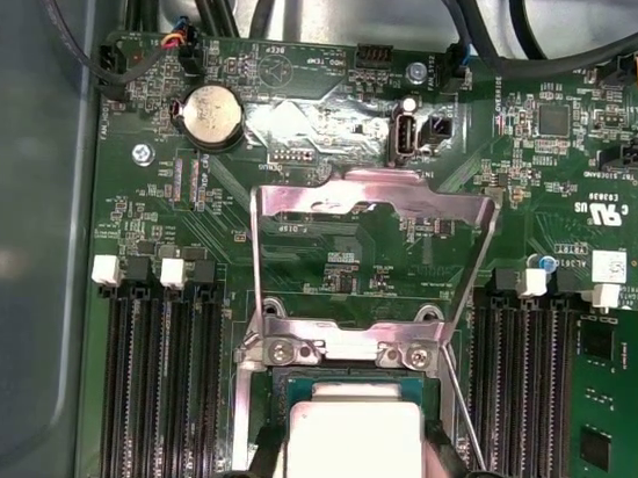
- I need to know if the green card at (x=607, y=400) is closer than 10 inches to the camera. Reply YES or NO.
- YES.
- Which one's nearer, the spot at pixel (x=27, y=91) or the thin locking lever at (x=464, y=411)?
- Closer: the spot at pixel (x=27, y=91)
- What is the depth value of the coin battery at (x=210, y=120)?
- Roughly 15.7 centimetres.
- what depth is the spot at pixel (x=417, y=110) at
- Its depth is about 16.6 centimetres.
